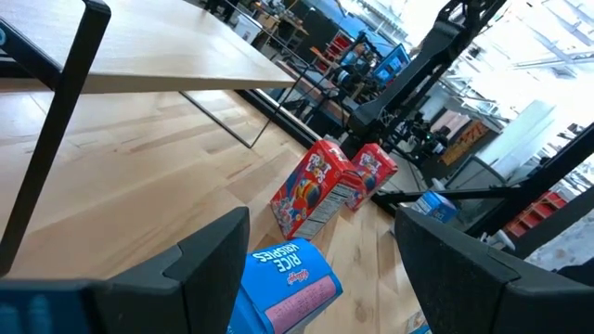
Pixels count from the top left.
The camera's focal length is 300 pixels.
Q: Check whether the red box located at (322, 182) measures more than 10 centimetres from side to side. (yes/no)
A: No.
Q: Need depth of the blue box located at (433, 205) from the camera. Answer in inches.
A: 23.6 inches.
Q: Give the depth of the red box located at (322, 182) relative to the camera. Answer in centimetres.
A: 37.4 centimetres.
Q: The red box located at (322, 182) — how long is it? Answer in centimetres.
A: 13.0 centimetres.
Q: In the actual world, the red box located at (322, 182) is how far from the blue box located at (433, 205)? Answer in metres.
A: 0.334 metres.
